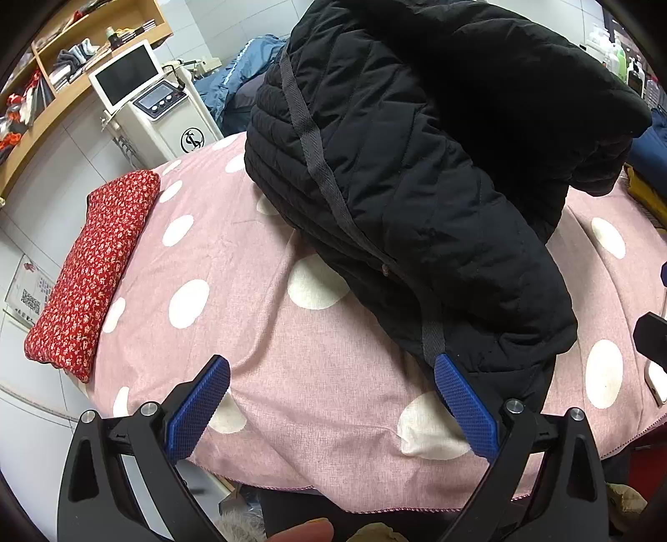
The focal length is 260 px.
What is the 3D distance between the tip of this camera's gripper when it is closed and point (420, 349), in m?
0.064

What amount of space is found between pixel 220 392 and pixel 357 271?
0.449 ft

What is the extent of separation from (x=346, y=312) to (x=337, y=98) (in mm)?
182

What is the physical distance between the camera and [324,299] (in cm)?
25.5

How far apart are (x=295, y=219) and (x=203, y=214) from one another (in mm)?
270

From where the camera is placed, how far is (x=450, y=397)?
0.092 metres

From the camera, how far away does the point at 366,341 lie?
223 mm

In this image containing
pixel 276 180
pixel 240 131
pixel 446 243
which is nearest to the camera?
pixel 446 243

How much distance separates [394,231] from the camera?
0.126m

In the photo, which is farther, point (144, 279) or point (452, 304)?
point (144, 279)

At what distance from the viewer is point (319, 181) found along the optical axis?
0.152 m

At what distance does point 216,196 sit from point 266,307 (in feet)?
0.948

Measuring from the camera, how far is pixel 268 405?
7.21 inches

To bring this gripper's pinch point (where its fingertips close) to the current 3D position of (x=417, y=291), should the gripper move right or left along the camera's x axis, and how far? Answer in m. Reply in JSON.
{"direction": "right", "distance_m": 0.056}

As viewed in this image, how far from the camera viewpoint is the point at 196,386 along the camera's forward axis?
0.268 feet

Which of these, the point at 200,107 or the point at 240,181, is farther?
the point at 200,107

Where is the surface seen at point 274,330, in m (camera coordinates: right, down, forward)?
(-0.057, 0.050, 0.248)

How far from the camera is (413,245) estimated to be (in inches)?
4.89

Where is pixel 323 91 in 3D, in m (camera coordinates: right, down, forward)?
(-0.006, -0.123, 0.136)

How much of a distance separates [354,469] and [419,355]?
0.100 meters

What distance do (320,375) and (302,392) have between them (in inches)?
0.89

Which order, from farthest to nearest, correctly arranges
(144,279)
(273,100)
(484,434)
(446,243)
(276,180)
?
(144,279) > (276,180) > (273,100) > (446,243) > (484,434)

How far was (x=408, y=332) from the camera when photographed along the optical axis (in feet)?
0.545

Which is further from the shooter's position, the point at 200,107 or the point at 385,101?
the point at 200,107

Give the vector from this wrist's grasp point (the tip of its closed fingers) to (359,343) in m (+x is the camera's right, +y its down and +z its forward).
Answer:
(0.024, 0.022, 0.093)

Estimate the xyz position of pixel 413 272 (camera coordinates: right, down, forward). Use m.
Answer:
(0.045, -0.004, 0.141)

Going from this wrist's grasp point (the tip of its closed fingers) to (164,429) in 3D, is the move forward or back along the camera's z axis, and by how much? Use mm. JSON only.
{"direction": "back", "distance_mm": 73}
